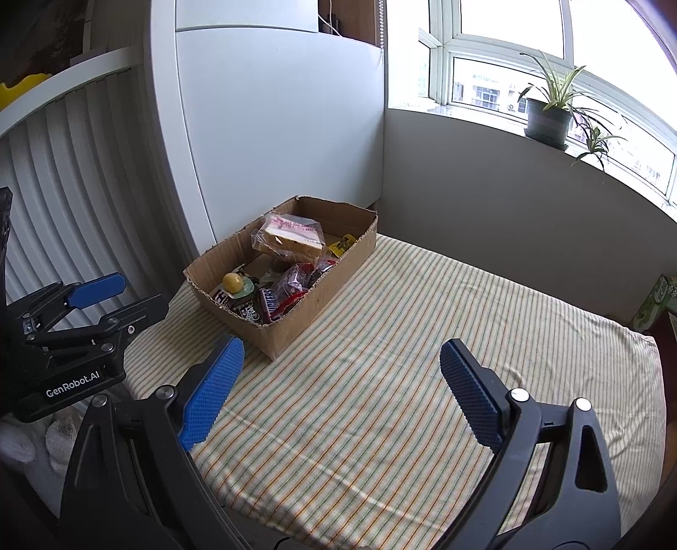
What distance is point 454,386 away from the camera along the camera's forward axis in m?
0.090

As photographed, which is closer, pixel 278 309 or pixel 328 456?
pixel 328 456

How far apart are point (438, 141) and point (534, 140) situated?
0.291 m

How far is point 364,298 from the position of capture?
1.127ft

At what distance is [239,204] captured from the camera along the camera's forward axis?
1.349 ft

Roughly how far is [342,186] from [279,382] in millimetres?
537

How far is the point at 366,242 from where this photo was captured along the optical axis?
0.364 metres

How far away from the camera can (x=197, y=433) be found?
61 mm

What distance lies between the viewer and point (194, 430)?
60 mm

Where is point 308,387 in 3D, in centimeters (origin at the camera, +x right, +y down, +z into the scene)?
(-3.3, 12.3, 24.5)

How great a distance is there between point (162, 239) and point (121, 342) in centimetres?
38.7

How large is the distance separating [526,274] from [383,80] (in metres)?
0.762

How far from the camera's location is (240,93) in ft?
1.039

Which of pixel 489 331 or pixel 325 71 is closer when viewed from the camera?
pixel 489 331

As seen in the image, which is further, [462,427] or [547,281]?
[547,281]

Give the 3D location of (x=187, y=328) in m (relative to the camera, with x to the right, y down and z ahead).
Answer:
(-0.205, 0.082, 0.299)

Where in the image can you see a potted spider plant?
(547, 114)

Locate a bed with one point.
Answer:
(423,339)

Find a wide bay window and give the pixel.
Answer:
[508, 33]

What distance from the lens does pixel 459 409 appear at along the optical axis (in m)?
0.215
